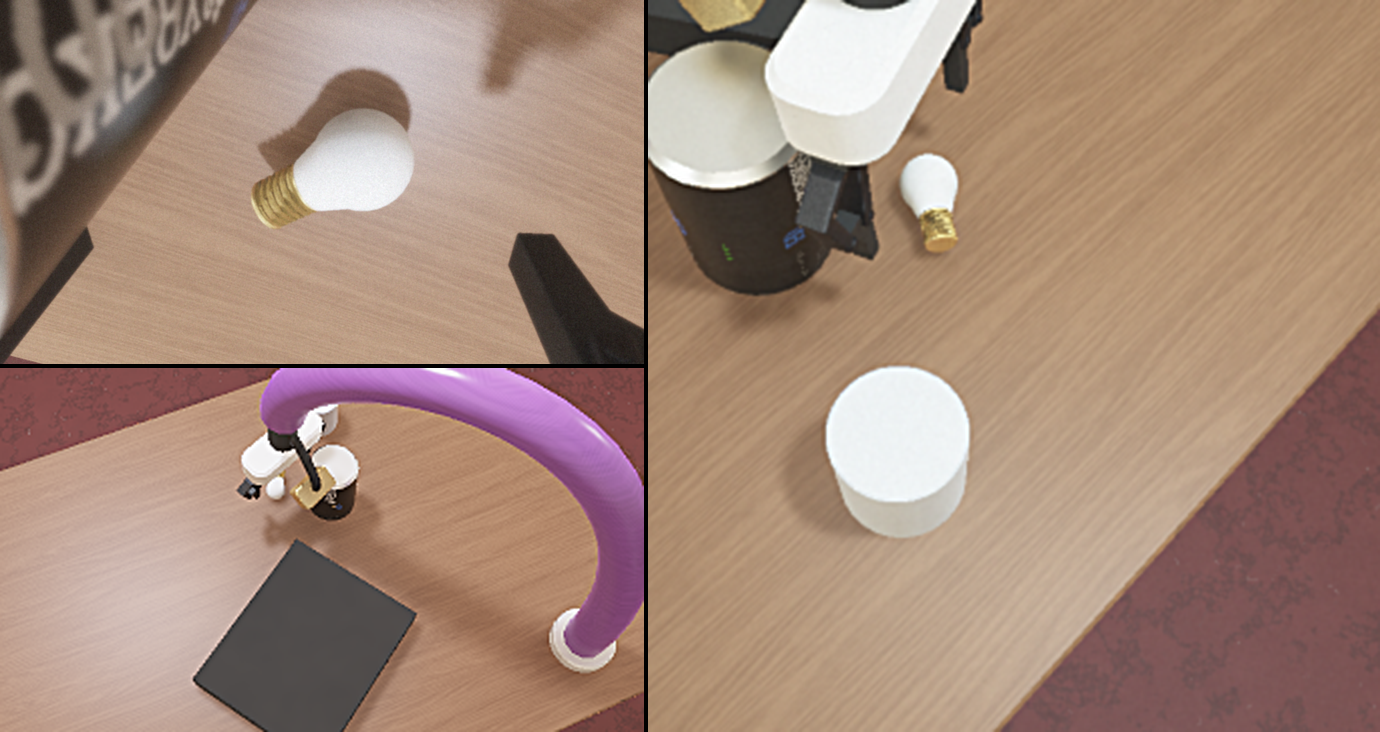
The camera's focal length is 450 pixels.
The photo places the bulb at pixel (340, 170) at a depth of 0.118 m.
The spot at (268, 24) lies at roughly 0.124 m from the camera.
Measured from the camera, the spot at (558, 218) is 0.154 m away.
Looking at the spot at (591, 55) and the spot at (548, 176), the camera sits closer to the spot at (591, 55).
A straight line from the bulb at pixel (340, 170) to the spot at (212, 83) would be 0.050 m long.
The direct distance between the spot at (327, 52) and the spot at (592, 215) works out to 0.107 m.
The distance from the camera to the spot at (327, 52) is 0.127 m.
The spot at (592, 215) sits 0.152 m from the camera.
